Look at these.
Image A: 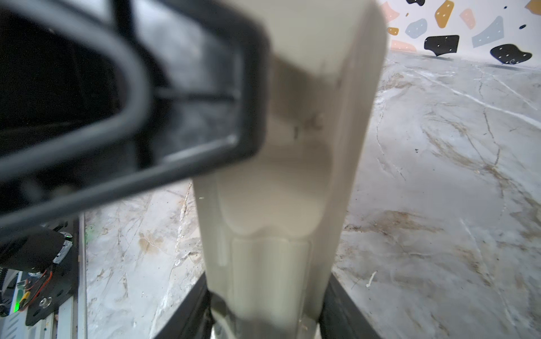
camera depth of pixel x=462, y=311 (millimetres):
168
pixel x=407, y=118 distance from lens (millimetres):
306
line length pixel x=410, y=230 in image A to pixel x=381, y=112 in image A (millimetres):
195
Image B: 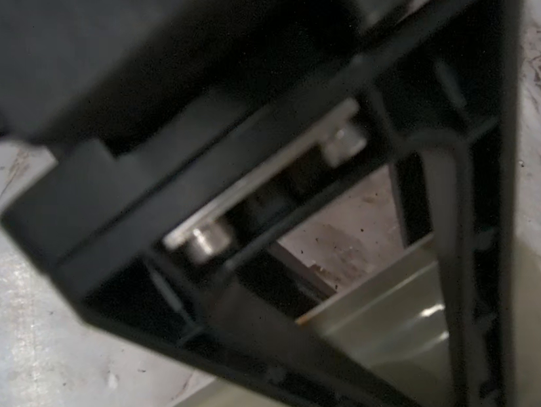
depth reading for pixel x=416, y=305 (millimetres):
81
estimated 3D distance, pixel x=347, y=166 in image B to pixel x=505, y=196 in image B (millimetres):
22
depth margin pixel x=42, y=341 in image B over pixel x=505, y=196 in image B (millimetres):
121
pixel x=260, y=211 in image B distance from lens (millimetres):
64
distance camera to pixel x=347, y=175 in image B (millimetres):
61
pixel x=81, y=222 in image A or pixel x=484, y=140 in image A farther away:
pixel x=81, y=222 in image A
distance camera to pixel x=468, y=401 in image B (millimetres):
73
